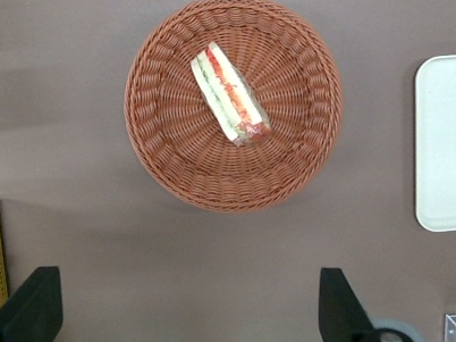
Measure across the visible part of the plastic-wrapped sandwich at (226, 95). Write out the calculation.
Actual span: about 5.4 cm
Edges: (210, 106), (246, 83)
Apparent span = sqrt((246 - 210)^2 + (106 - 83)^2) = 43 px
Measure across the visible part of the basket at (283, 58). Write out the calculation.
Actual span: about 29.2 cm
Edges: (125, 102), (342, 102)
Apparent span = 342 - 125 = 217 px
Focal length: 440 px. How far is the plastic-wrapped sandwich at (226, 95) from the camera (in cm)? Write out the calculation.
Distance from the camera = focal length * actual span / apparent span = 440 * 5.4 / 43 = 55.3 cm
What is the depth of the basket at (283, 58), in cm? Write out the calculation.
Distance from the camera = focal length * actual span / apparent span = 440 * 29.2 / 217 = 59.2 cm
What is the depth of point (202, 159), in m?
0.650
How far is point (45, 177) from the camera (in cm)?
66.5
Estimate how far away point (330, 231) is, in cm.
67.9
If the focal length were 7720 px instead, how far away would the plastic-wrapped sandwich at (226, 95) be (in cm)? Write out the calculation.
Distance from the camera = focal length * actual span / apparent span = 7720 * 5.4 / 43 = 969.5 cm
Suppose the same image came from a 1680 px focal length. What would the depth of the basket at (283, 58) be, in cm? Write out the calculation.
Distance from the camera = focal length * actual span / apparent span = 1680 * 29.2 / 217 = 226.1 cm
